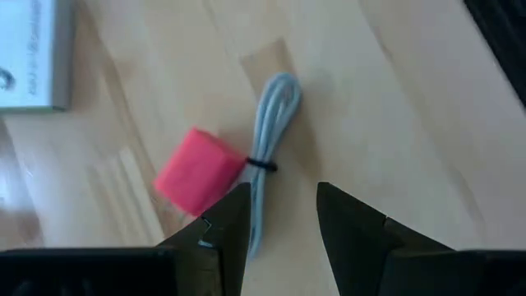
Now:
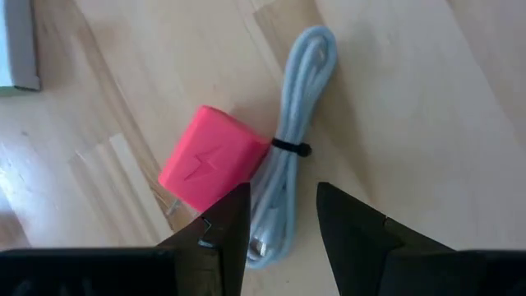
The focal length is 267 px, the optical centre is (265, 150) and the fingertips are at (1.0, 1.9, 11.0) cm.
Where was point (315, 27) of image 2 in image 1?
[283, 73]
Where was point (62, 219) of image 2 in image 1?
[74, 219]
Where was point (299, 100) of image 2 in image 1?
[268, 128]
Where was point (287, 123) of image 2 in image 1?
[258, 146]
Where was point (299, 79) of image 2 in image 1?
[268, 112]
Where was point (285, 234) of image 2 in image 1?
[254, 237]
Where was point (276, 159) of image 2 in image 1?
[249, 173]
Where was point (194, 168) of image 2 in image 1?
[183, 177]
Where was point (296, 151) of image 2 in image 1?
[265, 168]
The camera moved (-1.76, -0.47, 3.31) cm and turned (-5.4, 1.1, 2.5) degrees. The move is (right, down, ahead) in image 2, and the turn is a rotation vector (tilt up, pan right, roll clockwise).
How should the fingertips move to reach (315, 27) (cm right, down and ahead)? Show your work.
Match in image 1: (283, 73)
Lens distortion: small
Without the rotation = (283, 73) rotated by (5.4, -1.1, -2.5) degrees = (274, 44)
Parallax in x = 274 - 315 = -41 px
Pixels from centre = 274 - 265 = 9 px
Depth = (focal length * move right - pixels from centre * move ahead) / parallax = (267 * (-1.76) - 9 * 3.31) / (-41) = (-469.92 - 29.79) / (-41) = -499.71 / (-41) = 12.2 cm
Right of the camera = (x - centre x) * depth / focal length = (315 - 265) * 12.2 / 267 = 2.3 cm
Down from the camera = (y - centre y) * depth / focal length = (27 - 150) * 12.2 / 267 = -5.6 cm
Offset = (right, down, depth) - fingertips = (2.3, -5.6, 12.2) - (1.0, 1.9, 11.0) = (1.3, -7.5, 1.2) cm
Between the fingers? no
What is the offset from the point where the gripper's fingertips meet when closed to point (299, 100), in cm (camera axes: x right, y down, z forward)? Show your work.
Match in image 1: (268, 128)
Lens distortion: small
Without the rotation = (268, 128) rotated by (5.4, -1.1, -2.5) degrees = (261, 102)
Parallax in x = 261 - 299 = -38 px
Pixels from centre = 261 - 265 = -4 px
Depth = (focal length * move right - pixels from centre * move ahead) / parallax = (267 * (-1.76) - (-4) * 3.31) / (-38) = (-469.92 - (-13.24)) / (-38) = -456.68 / (-38) = 12.0 cm
Right of the camera = (x - centre x) * depth / focal length = (299 - 265) * 12.0 / 267 = 1.5 cm
Down from the camera = (y - centre y) * depth / focal length = (100 - 150) * 12.0 / 267 = -2.2 cm
Offset = (right, down, depth) - fingertips = (1.5, -2.2, 12.0) - (1.0, 1.9, 11.0) = (0.5, -4.1, 1.0) cm
Between the fingers? no
